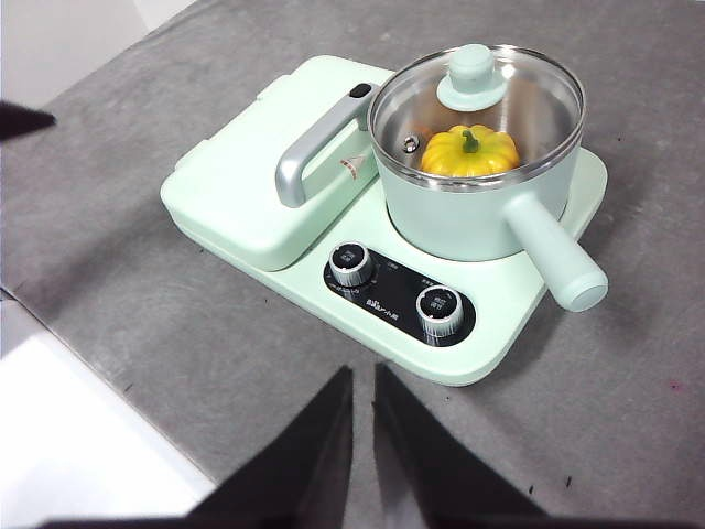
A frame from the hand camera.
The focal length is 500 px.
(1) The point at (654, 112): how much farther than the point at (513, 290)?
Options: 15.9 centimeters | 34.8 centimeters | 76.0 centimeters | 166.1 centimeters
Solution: 15.9 centimeters
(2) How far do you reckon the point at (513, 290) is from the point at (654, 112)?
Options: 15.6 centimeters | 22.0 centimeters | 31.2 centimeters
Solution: 31.2 centimeters
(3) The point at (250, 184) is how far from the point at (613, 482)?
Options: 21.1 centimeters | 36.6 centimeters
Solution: 36.6 centimeters
